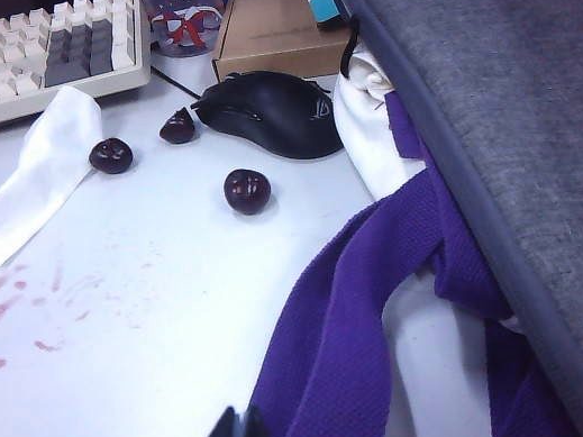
Looking at the image, the cherry juice at <0, 310> is positioned relative to the mouse at <271, 112> in this vertical direction: down.
Best lateral move for the gripper to clear the wet wipe at <24, 191>: right.
In the frame, the cherry juice at <0, 310> relative to the mouse at <271, 112> is on the left.
Vertical direction in the photo, the mouse at <271, 112> to the wet wipe at <24, 191>: down.
